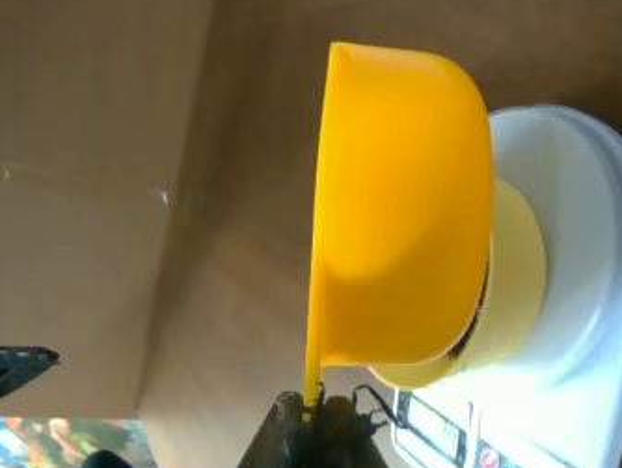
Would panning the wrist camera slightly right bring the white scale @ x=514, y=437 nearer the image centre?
yes
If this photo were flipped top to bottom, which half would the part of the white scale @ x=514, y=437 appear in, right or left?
right
